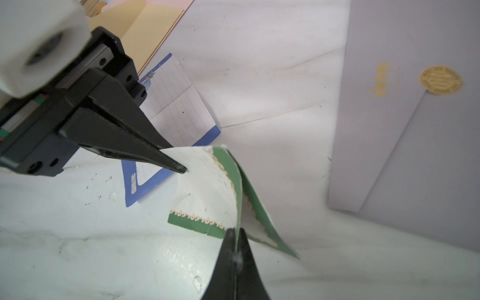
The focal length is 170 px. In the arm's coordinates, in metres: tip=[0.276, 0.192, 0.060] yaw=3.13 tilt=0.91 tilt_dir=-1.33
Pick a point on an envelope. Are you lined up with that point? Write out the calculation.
Envelope: pixel (415, 130)
Going straight down, the gripper lands at: (253, 234)
Offset right in the picture ≈ 0.128 m
Offset up in the picture ≈ 0.068 m
Picture right, in the arm's axes = (cos(yaw), sin(yaw)) = (cos(3.13), sin(3.13)) = (-1.000, 0.012)
Picture up, in the arm's axes = (-sin(yaw), cos(yaw)) = (-0.012, -1.000)
Move = offset right × picture right + offset up × picture up = 0.128 × (-1.000, 0.012) + 0.068 × (-0.012, -1.000) = (-0.129, -0.066) m
Target = tip + move = (0.276, 0.192) + (-0.129, -0.066) = (0.147, 0.126) m
Length of the move = √((-0.129)² + (-0.066)²) = 0.145 m
Lined up (within 0.02 m)? 0.145 ≥ 0.02, so no
